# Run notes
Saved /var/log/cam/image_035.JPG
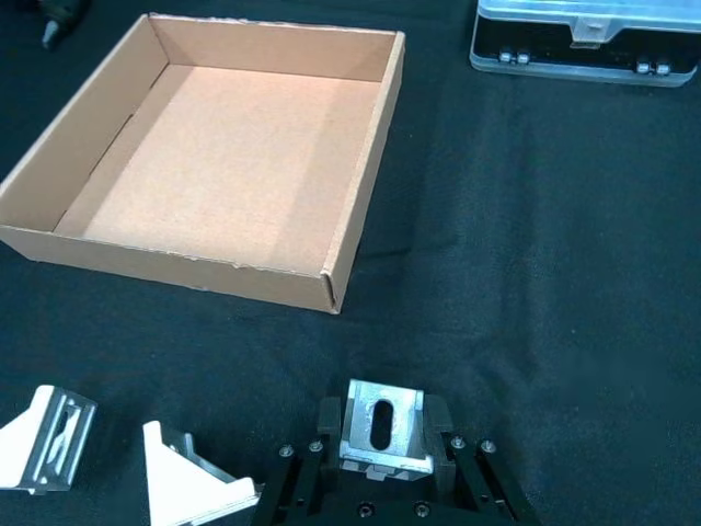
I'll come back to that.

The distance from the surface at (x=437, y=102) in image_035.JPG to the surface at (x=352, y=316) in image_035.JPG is 181 mm.
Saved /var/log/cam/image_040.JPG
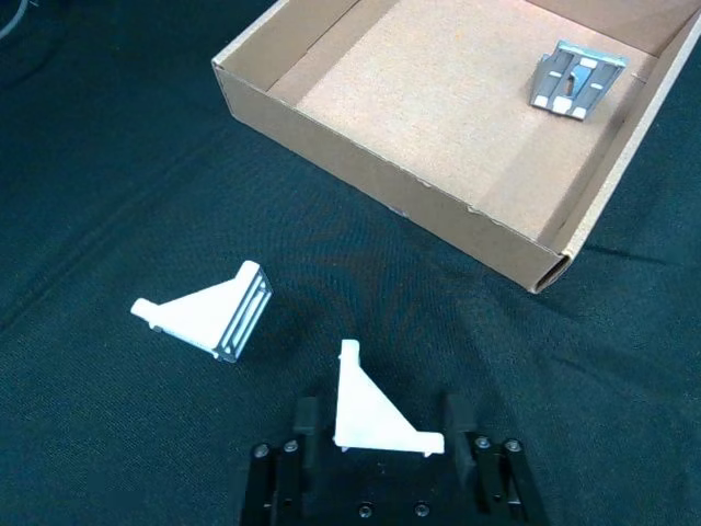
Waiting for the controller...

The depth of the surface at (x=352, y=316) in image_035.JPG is 232 mm.
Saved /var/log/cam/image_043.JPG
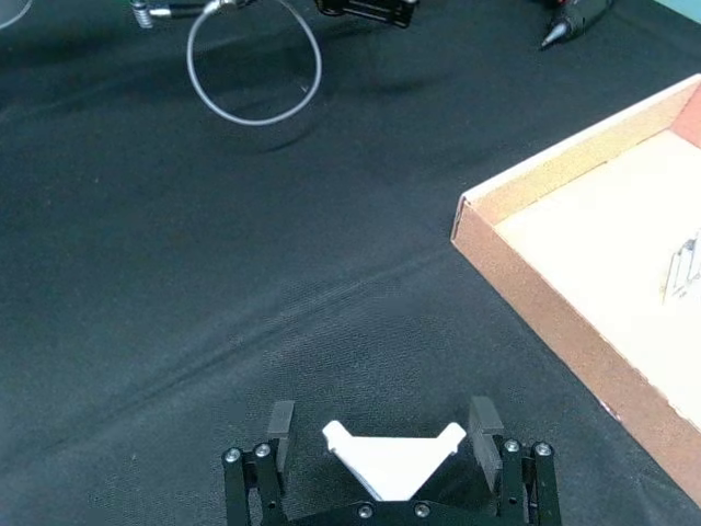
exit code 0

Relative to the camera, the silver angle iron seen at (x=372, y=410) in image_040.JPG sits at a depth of 161 mm.
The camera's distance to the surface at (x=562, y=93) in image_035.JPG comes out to 313 mm.
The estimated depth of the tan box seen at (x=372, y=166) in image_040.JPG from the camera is 207 mm.
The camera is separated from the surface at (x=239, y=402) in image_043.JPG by 207 mm.
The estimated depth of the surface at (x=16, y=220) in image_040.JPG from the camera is 230 mm.
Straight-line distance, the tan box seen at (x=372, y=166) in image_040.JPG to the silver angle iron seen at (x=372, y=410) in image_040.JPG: 111 mm.
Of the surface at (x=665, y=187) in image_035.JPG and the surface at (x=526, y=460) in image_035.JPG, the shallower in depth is the surface at (x=526, y=460) in image_035.JPG.
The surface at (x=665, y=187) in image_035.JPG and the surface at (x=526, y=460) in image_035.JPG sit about 193 mm from each other.
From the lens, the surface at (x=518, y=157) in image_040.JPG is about 243 mm away.
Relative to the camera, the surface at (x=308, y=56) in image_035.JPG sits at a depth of 324 mm.
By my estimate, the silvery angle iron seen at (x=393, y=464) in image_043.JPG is 158 mm from the camera.
